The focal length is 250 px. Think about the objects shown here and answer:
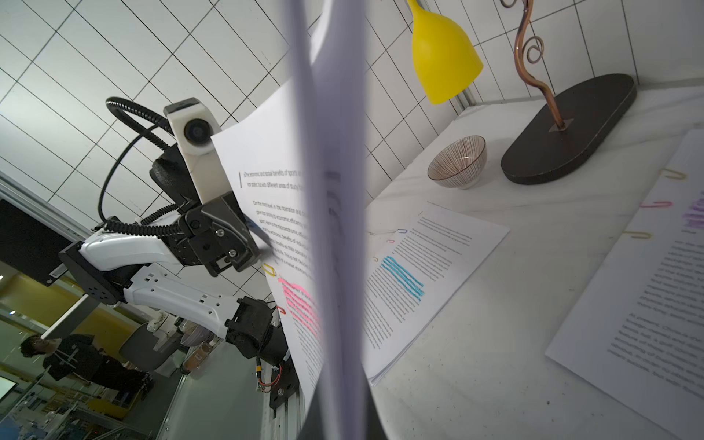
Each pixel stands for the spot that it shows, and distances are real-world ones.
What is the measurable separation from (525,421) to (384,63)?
75.2 cm

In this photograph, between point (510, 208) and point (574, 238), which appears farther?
point (510, 208)

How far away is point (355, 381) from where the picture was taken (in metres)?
0.074

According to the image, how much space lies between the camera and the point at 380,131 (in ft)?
2.463

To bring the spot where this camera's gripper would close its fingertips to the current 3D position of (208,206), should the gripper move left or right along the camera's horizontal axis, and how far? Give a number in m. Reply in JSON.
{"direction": "left", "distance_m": 0.118}

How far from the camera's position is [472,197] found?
469 mm

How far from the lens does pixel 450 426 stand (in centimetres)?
26.5

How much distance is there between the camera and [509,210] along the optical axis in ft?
1.283

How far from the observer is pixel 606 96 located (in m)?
0.379

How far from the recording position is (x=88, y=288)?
41.8cm

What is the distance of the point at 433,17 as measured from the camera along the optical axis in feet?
1.129

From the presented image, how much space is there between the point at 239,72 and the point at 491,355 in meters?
0.746

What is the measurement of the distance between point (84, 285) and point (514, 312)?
0.652 meters

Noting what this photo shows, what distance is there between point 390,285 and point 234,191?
362 mm

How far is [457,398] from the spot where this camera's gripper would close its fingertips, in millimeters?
262

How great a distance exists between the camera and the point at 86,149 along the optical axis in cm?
60.9

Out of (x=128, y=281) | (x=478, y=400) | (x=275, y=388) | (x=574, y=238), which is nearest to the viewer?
(x=478, y=400)

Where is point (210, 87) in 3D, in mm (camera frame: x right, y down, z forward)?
(-333, -314, 625)

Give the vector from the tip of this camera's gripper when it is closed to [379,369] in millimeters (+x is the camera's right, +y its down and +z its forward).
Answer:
(56, 158, 273)

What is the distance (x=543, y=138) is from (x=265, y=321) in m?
0.590

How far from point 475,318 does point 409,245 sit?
19.9 centimetres

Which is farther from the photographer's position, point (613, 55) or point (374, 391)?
point (613, 55)

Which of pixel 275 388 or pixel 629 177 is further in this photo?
pixel 275 388

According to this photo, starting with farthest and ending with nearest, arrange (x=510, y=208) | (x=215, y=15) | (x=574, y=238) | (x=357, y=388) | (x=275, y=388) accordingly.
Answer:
(x=215, y=15) > (x=275, y=388) > (x=510, y=208) > (x=574, y=238) > (x=357, y=388)

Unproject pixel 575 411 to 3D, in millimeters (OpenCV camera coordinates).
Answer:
(202, 154, 212)

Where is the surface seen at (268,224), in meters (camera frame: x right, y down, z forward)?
(-0.046, 0.003, 0.156)

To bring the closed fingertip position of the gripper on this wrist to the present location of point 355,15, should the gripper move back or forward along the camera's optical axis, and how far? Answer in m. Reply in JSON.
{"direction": "back", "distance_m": 0.045}
